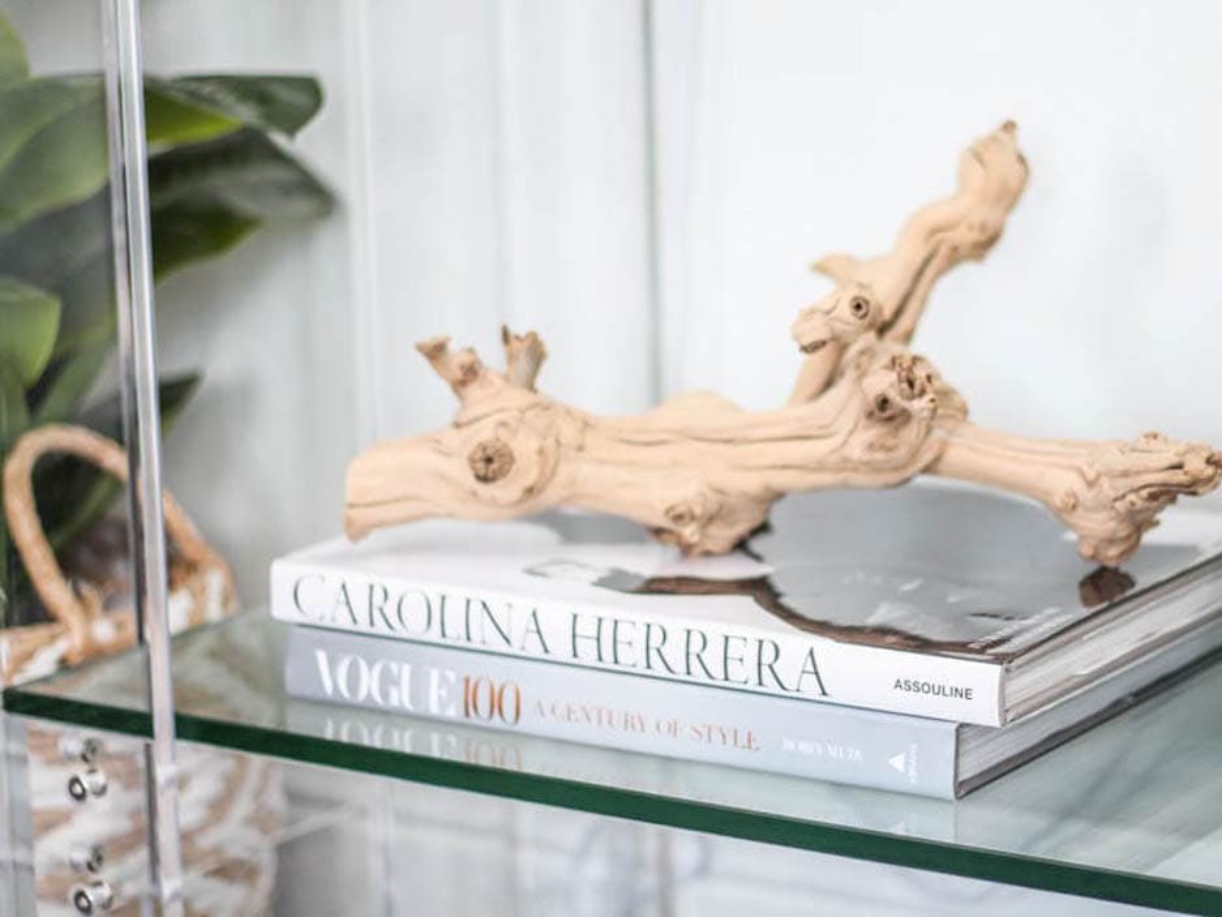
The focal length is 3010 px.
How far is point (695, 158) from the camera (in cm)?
149.4
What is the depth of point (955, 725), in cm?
113.0
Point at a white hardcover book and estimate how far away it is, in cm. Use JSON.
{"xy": [796, 595], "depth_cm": 121.3}
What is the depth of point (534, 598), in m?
1.212
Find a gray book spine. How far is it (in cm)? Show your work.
Position in the image: (624, 711)
Opposite edges: (290, 659), (952, 762)
Apparent size = sqrt((952 - 290)**2 + (762 - 659)**2) = 670 px
Real size ~ 26.4 cm
Depth = focal length * real size / apparent size = 3010 * 26.4 / 670 = 118.6 cm
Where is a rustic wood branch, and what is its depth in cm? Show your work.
Position in the image: (796, 441)
Opposite edges: (351, 467), (1221, 454)
Apparent size = sqrt((1221 - 351)**2 + (467 - 454)**2) = 870 px
Real size ~ 36.4 cm
Depth = focal length * real size / apparent size = 3010 * 36.4 / 870 = 125.9 cm
